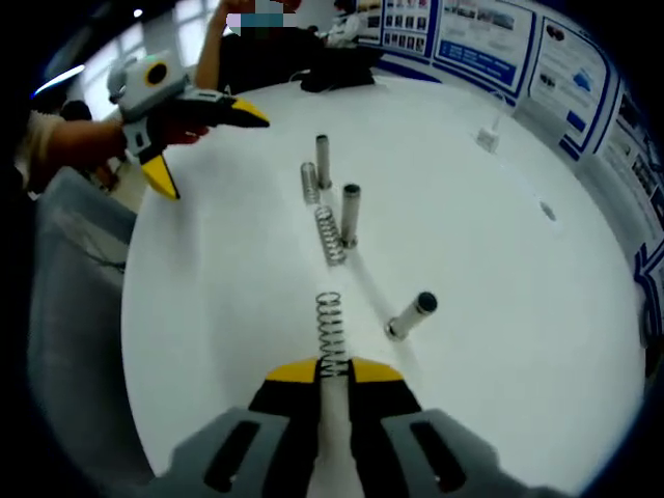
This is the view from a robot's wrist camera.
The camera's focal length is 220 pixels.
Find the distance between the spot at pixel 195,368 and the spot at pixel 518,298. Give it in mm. 282 millimeters
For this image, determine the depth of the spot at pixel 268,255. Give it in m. 0.174 meters
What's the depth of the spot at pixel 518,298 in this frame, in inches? 6.0 inches
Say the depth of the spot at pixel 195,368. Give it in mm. 122 millimeters
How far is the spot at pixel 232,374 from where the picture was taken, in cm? 12.3 centimeters
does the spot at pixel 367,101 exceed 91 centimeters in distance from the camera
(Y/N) N
